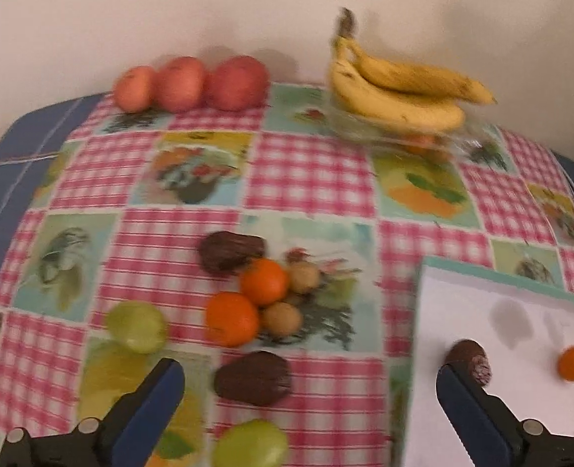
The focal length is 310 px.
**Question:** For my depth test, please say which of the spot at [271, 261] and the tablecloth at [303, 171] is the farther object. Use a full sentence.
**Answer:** Measured from the camera, the farther of the spot at [271, 261] and the tablecloth at [303, 171] is the tablecloth at [303, 171].

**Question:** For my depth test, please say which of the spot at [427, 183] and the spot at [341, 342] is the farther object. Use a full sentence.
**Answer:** Measured from the camera, the farther of the spot at [427, 183] and the spot at [341, 342] is the spot at [427, 183].

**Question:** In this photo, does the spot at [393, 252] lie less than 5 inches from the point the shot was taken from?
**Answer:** no

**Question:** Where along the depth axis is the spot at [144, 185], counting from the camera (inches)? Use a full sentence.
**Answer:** Relative to the camera, the spot at [144, 185] sits at a depth of 11.7 inches.

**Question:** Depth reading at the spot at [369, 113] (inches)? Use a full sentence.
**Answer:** The distance between the lens and the spot at [369, 113] is 11.2 inches.

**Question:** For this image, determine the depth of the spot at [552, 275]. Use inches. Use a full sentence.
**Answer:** The range from the camera to the spot at [552, 275] is 9.8 inches.

